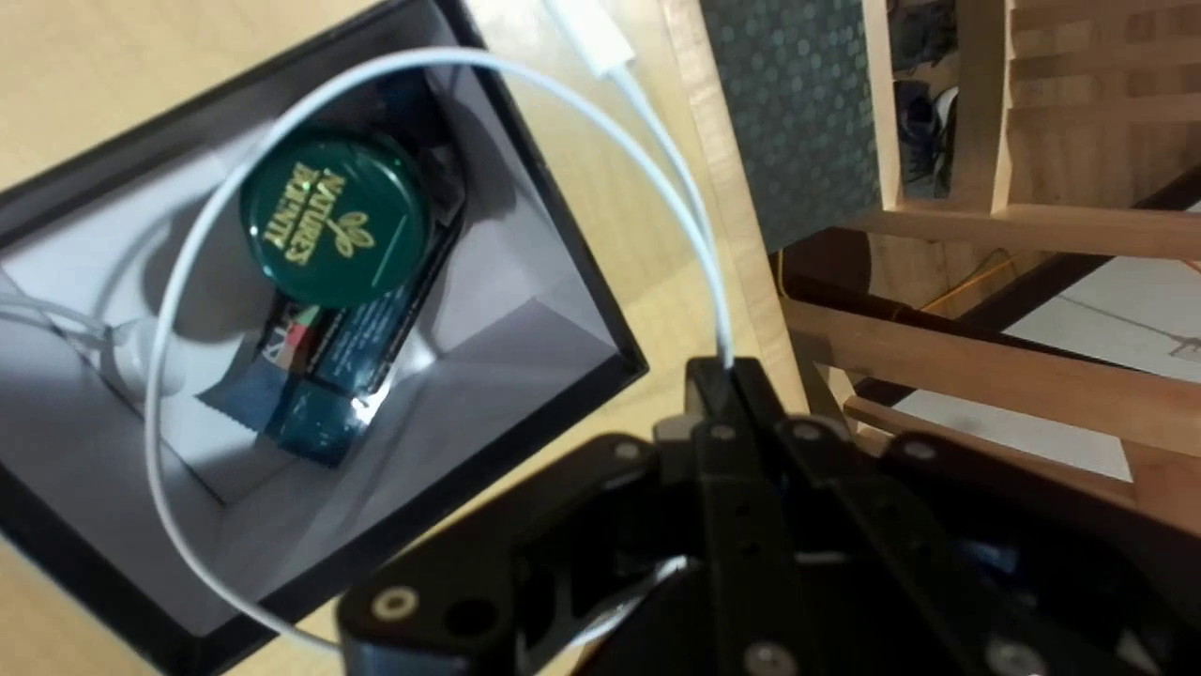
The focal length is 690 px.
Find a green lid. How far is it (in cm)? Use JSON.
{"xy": [335, 209], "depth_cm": 16.0}
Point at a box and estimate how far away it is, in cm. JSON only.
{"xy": [519, 355], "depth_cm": 25.8}
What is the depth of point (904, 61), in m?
1.23
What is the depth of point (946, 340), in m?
0.53
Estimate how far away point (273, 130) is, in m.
0.15
